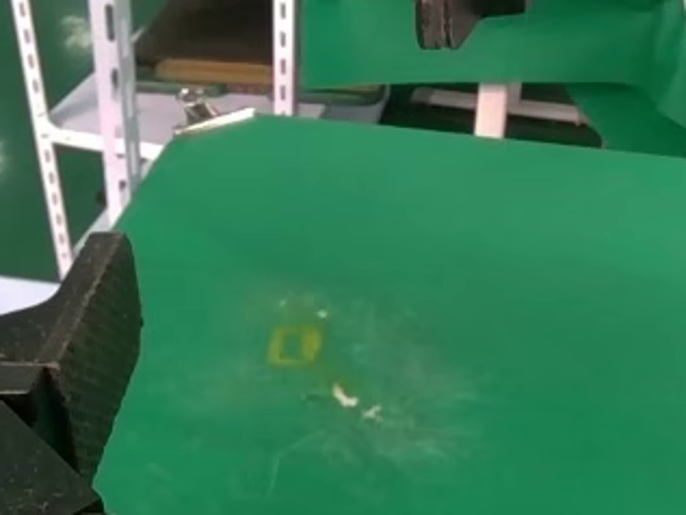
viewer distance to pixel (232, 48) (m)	1.622
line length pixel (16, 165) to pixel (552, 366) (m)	1.854
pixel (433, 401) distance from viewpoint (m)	0.545
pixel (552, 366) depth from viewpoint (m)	0.571
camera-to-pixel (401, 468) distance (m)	0.506
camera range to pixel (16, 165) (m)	2.180
